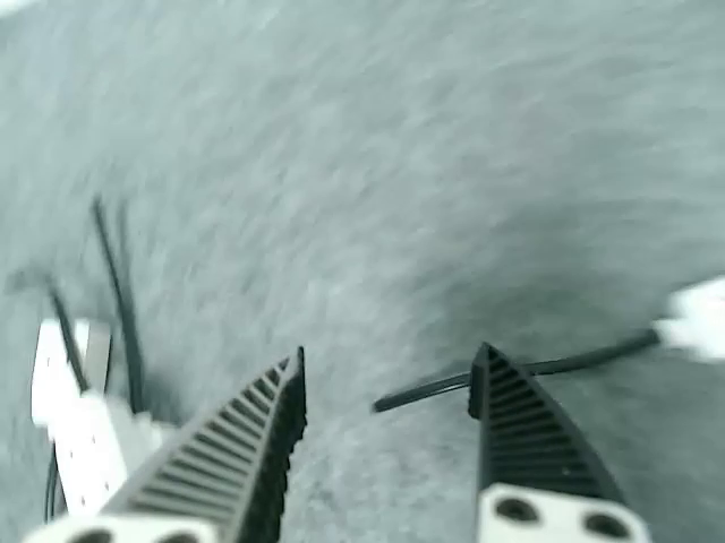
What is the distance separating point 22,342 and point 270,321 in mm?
157

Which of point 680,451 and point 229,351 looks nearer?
point 680,451

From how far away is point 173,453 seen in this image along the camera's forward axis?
0.088m

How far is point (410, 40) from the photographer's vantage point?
0.298 m

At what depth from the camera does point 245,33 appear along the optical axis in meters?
0.331

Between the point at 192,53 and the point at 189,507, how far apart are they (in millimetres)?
327

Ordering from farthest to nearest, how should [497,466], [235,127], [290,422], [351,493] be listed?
[235,127] > [351,493] > [290,422] > [497,466]

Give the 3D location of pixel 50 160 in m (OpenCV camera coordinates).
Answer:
(-0.206, -0.075, 0.341)

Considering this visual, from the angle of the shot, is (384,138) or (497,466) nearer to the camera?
(497,466)

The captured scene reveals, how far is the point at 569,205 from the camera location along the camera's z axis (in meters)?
0.245

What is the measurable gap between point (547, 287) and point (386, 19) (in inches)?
7.37

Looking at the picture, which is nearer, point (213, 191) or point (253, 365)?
point (253, 365)

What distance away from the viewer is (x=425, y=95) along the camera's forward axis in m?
0.284

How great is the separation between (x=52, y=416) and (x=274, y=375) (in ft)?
0.669

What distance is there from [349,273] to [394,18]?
0.160m

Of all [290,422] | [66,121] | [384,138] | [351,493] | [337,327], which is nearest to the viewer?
[290,422]

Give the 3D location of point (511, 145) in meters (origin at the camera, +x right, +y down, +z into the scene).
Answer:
(0.078, -0.065, 0.262)

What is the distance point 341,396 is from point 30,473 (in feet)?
0.582

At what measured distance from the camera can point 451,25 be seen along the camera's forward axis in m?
0.294

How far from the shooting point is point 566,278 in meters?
0.235

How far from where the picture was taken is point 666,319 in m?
0.220

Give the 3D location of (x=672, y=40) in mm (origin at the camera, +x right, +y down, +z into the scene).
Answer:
(158, -118, 259)

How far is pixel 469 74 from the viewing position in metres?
0.281
